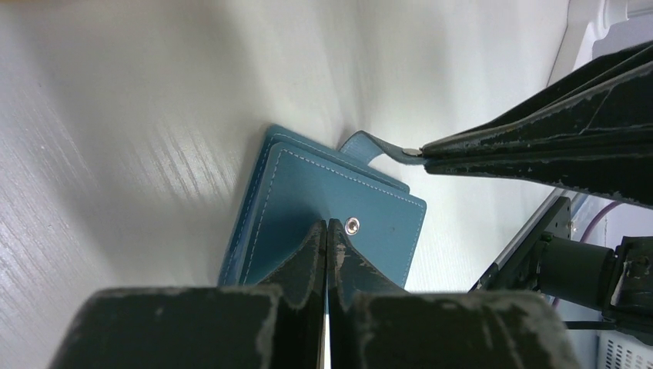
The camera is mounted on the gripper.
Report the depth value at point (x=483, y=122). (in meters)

Approximately 0.268 m.

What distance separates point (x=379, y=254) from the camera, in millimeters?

Roughly 178 mm from the viewpoint.

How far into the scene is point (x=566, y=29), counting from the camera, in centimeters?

It's roughly 35.9 cm from the lens.

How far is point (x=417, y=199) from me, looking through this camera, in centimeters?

Roughly 18.8 cm from the viewpoint.

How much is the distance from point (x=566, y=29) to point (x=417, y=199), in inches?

Roughly 12.7 in in a straight line.

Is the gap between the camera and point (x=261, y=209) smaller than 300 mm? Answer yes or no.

Yes

